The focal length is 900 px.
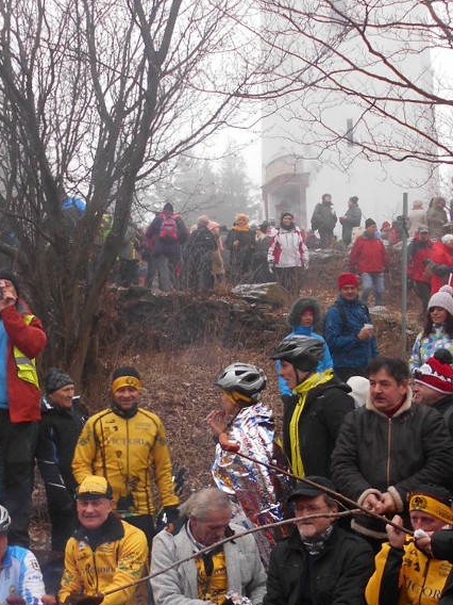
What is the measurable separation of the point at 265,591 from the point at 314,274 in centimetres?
1412

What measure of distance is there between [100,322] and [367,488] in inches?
225

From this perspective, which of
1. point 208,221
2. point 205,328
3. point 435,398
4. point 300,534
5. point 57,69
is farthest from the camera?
point 208,221

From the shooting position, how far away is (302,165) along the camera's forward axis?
3975cm

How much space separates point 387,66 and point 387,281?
1222 centimetres

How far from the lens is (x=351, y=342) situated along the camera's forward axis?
9.31 m

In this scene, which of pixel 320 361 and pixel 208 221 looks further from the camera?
pixel 208 221

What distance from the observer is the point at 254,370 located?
6.35m

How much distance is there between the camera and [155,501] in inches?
265

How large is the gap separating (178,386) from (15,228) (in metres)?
3.65

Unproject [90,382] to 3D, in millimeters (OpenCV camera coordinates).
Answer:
(-1499, 888, 9859)

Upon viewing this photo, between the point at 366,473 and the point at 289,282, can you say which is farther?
the point at 289,282

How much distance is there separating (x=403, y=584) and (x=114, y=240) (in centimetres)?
566

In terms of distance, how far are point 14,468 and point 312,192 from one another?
120 feet

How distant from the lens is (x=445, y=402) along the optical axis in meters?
6.00

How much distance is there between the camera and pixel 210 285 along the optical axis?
54.1 ft

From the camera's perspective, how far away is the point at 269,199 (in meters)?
43.7

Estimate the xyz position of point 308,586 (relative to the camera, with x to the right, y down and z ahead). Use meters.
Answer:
(0.45, 1.55, 4.90)

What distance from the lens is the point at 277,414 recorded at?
36.1 ft

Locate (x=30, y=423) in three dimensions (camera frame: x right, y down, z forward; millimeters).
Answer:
(-1470, 905, 6657)

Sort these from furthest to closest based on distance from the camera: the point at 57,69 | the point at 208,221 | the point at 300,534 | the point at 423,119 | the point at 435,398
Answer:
the point at 208,221, the point at 57,69, the point at 423,119, the point at 435,398, the point at 300,534

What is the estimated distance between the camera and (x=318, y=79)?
6.73 m

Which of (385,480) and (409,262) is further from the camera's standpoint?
(409,262)
